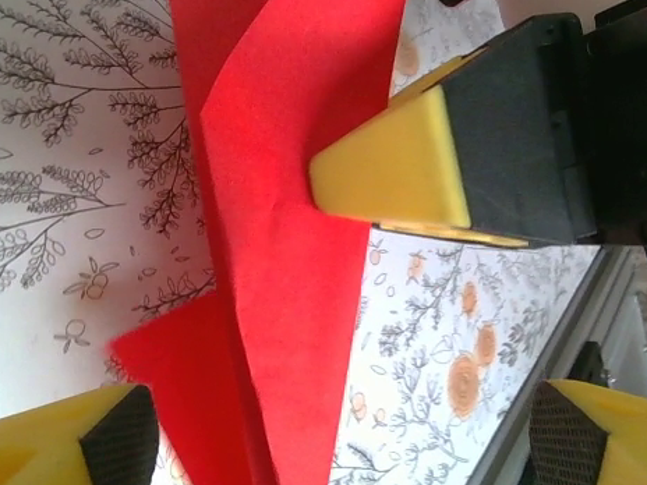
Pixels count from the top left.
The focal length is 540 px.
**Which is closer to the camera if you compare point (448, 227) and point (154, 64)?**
point (448, 227)

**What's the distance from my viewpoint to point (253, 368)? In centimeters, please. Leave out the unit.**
13.3

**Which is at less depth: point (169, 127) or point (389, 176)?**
point (389, 176)

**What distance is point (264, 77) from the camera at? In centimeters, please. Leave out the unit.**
13.1

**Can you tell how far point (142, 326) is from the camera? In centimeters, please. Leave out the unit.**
19.0

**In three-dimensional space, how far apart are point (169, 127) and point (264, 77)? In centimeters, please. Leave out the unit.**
8.3

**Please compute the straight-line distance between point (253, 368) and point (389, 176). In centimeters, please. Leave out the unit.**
5.7

